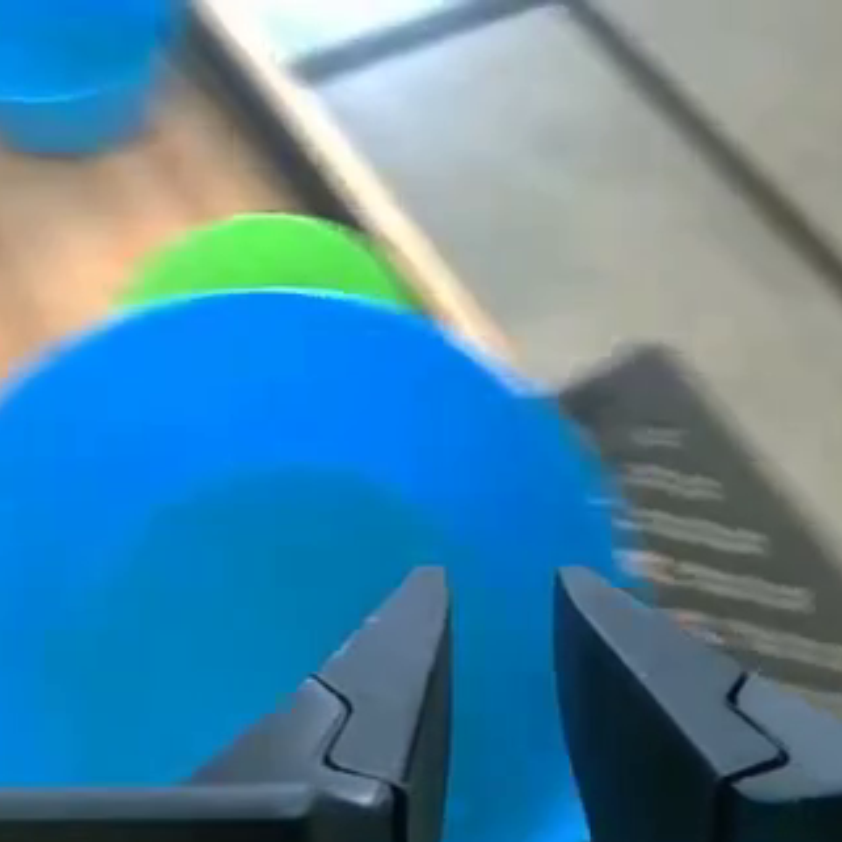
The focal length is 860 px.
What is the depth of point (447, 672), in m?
0.088
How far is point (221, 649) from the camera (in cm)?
16.7
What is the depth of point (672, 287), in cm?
152.6
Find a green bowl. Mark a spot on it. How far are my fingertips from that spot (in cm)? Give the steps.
Where the fingertips would meet: pixel (523, 614), depth ≈ 10.9 cm
Green bowl: pixel (260, 250), depth ≈ 36.3 cm
Forward = object depth − fingertip depth = 36.3 − 10.9 = 25.4 cm
Right of the fingertips ≈ -8.7 cm
Down from the fingertips ≈ -11.1 cm
Total distance = √(forward² + right² + down²) = √(25.4² + (-8.7)² + (-11.1)²) = 29.1 cm
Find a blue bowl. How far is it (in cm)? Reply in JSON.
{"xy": [260, 449], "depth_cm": 16.3}
